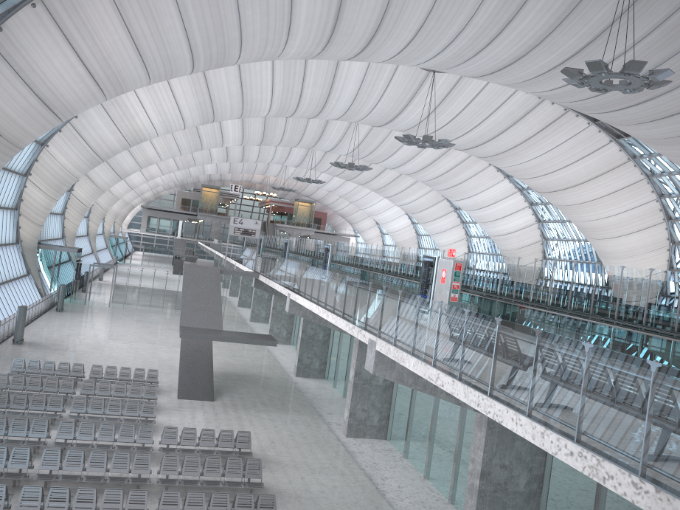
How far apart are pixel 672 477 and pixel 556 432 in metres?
1.70

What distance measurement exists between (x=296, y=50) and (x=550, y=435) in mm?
26481

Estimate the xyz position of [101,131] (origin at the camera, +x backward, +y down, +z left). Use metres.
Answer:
(-42.47, -8.07, 15.53)

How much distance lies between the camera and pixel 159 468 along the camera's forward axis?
1714 centimetres

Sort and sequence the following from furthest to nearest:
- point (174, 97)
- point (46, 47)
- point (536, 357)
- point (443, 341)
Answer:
point (174, 97), point (46, 47), point (443, 341), point (536, 357)

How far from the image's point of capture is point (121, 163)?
6098 cm

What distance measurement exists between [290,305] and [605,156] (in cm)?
3488

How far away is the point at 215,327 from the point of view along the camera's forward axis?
84.9 ft

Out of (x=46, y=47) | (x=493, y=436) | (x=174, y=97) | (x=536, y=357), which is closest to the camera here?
(x=536, y=357)

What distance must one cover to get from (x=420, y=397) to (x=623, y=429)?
16.0 metres

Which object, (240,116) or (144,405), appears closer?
(144,405)

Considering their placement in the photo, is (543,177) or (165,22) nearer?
(165,22)

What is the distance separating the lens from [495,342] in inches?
345

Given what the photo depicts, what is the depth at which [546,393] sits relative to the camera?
24.6 feet

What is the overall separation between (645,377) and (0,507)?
12895mm

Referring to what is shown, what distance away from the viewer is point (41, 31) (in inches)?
917

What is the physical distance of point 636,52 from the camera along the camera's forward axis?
3007 cm

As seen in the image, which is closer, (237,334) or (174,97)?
(237,334)

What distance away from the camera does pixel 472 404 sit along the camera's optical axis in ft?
30.2

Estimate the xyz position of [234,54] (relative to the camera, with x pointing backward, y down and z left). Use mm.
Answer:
(-29297, -9020, 4725)

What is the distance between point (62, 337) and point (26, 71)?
1590 centimetres

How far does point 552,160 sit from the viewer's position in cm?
5084

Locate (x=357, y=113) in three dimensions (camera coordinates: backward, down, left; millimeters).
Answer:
(-49060, -10649, -1303)
